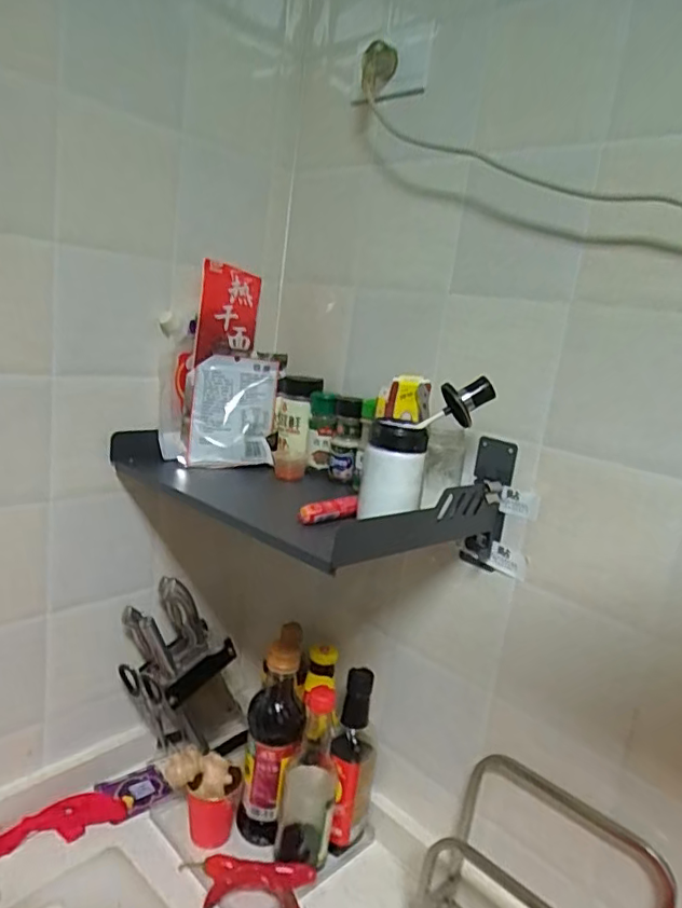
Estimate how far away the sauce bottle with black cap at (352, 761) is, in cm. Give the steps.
Edges: (353, 667), (351, 847)
Actual span ≈ 23.1 cm
Span in the image = √((353 - 351)² + (847 - 667)²) = 180 px
Focal length ≈ 620 px
Distance = focal length · actual span / span in the image = 620 · 23.1 / 180 = 79.6 cm
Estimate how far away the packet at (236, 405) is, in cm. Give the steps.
Edges: (229, 356), (229, 468)
Actual span ≈ 15.0 cm
Span in the image = 468 - 356 = 112 px
Distance = focal length · actual span / span in the image = 620 · 15.0 / 112 = 83.0 cm
